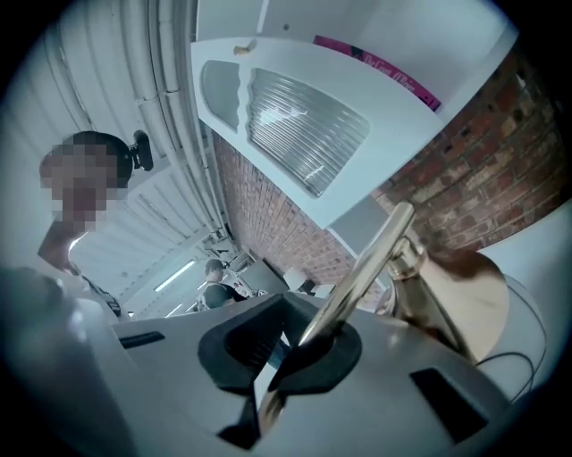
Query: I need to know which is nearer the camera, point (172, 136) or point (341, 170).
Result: point (341, 170)
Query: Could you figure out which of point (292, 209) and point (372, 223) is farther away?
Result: point (292, 209)
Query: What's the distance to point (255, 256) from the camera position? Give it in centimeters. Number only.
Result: 298.8
